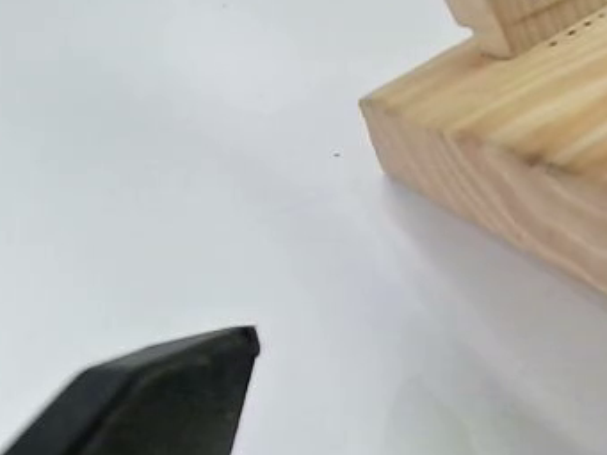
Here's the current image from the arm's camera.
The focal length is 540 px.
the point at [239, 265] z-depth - 6.9 inches.
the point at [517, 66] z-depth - 5.9 inches.
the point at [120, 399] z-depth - 2.6 inches.
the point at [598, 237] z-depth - 4.0 inches.
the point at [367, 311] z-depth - 5.9 inches.
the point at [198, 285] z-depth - 6.8 inches.
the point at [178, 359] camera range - 3.1 inches.
